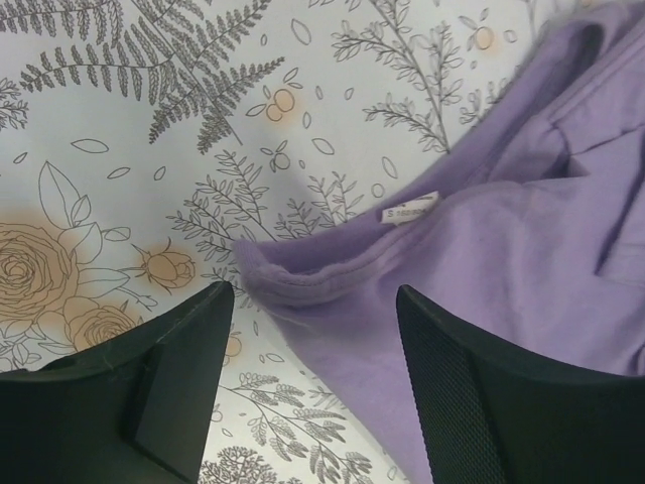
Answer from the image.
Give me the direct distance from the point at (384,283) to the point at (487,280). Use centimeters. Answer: 5.2 centimeters
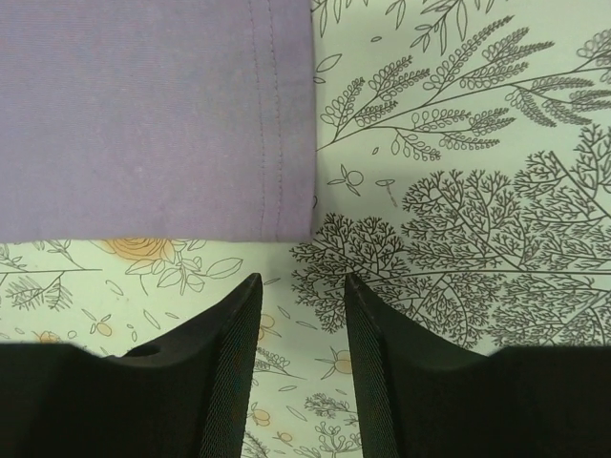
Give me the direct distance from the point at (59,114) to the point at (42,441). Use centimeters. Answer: 15.8 centimeters
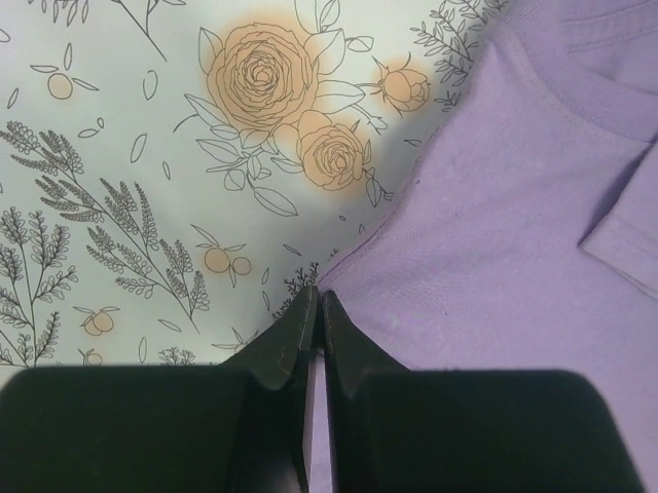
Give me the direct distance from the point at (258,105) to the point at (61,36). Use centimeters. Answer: 7.5 centimeters
